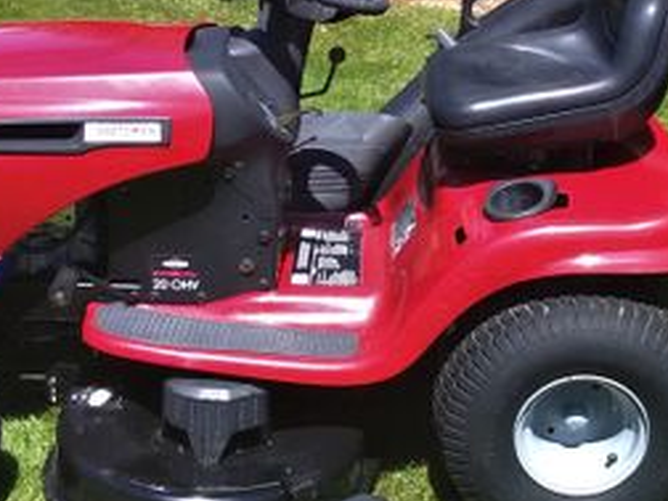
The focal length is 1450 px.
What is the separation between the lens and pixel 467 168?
131 inches

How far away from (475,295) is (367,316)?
1.05ft

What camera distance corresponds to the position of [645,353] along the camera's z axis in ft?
10.0

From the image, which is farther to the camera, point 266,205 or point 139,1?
point 139,1

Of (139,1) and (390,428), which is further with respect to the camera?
(139,1)

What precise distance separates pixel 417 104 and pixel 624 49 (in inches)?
34.5

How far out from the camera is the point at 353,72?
6678mm

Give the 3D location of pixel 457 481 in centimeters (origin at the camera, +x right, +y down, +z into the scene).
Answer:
(27, 51, 323)

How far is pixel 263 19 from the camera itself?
340 centimetres

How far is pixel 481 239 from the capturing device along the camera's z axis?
3.12m

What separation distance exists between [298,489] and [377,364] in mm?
317

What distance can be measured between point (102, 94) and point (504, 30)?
3.45 ft

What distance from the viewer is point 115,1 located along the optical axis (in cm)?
796

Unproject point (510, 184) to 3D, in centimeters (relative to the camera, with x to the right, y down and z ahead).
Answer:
(39, -15, 319)

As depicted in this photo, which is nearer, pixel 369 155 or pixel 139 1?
pixel 369 155

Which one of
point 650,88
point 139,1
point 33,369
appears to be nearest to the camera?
point 650,88

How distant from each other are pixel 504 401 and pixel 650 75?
77cm

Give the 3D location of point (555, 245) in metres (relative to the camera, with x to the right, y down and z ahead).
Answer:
(0.47, -0.01, 3.07)

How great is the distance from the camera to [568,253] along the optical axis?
3.07m

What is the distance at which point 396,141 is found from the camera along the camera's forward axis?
12.4ft

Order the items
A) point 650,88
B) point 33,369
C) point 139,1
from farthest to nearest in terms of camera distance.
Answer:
point 139,1, point 33,369, point 650,88

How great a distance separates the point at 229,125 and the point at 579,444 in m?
1.06

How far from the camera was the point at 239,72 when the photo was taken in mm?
3268
